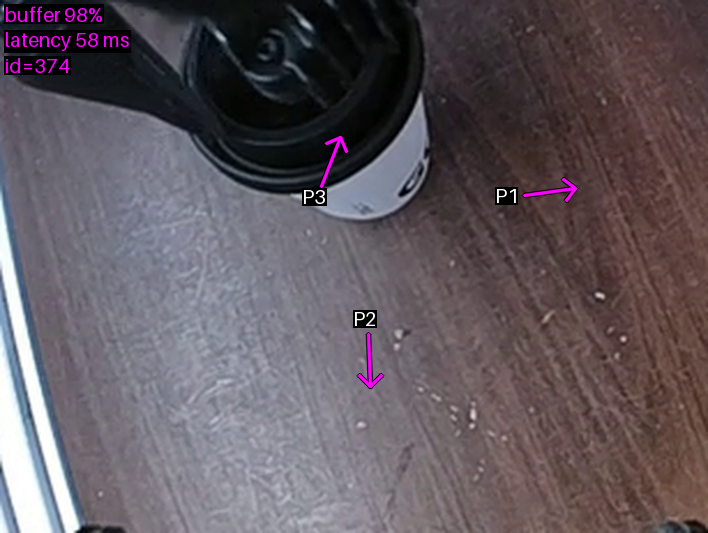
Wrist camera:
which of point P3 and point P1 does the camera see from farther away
point P1
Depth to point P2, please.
14 in
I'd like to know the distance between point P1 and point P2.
5 in
